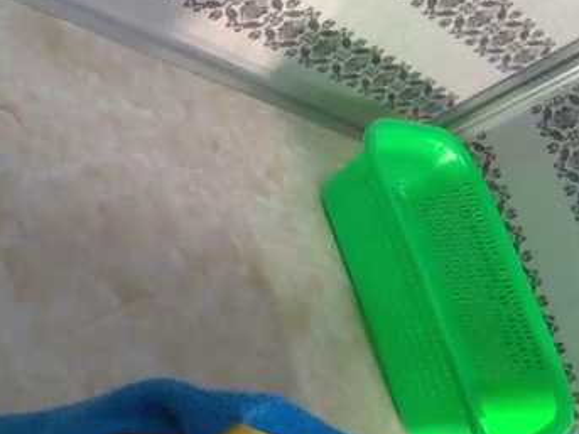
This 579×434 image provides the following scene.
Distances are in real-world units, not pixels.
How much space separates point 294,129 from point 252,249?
0.202 meters

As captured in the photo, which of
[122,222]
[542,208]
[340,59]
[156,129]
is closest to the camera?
[122,222]

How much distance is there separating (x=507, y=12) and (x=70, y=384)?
631 millimetres

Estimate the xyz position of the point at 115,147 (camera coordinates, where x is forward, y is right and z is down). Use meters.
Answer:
(0.556, -0.149, -0.060)

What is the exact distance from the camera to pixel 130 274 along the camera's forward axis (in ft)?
1.690

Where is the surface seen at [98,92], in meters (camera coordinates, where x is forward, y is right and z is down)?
(0.566, -0.167, -0.110)

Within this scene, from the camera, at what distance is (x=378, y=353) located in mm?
723

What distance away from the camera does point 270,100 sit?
0.776 metres

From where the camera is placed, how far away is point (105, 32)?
1.987ft

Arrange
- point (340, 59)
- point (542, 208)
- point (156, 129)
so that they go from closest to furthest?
point (156, 129), point (340, 59), point (542, 208)

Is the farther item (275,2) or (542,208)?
(542,208)

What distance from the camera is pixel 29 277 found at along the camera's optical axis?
1.454 feet

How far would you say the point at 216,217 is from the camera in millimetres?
621

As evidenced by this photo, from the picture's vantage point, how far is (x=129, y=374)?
18.80 inches

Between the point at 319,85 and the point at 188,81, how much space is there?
220 millimetres

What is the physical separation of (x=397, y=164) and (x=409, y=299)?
21.7 centimetres

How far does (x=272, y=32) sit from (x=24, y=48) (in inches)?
11.52

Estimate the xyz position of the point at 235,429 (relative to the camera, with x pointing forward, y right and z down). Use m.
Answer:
(0.087, -0.007, 0.028)

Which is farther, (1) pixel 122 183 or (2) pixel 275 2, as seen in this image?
(2) pixel 275 2

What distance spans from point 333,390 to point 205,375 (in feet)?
0.542

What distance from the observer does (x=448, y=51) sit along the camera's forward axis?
837mm

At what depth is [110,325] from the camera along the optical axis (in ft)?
1.578

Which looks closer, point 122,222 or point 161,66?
point 122,222
